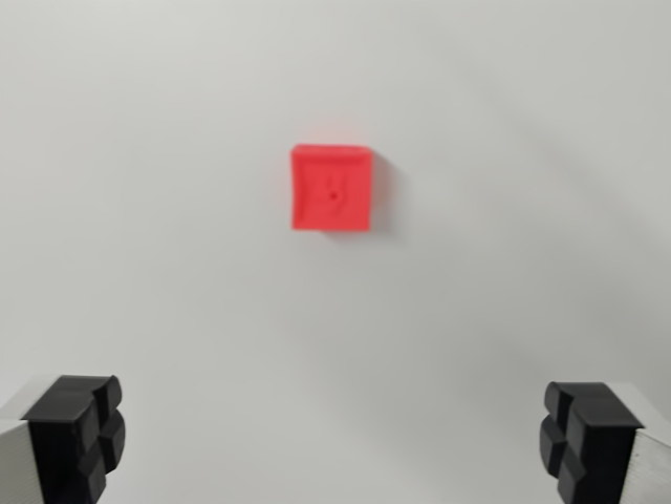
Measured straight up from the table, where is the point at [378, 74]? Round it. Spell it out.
Zero centimetres.
